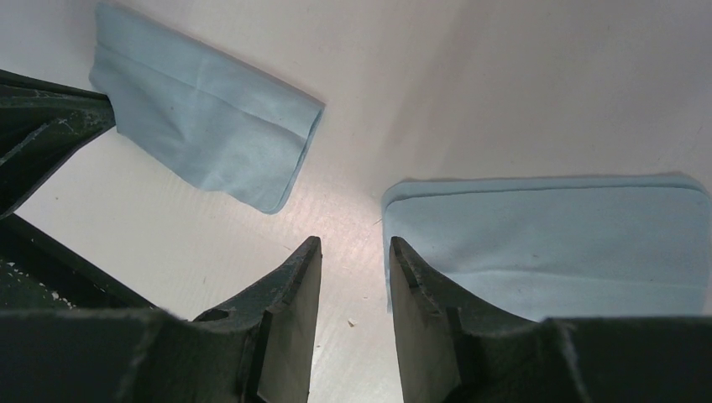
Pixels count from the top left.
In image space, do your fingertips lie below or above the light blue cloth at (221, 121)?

Below

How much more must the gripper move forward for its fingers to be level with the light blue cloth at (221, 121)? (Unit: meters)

0.074 m

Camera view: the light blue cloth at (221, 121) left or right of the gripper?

Left

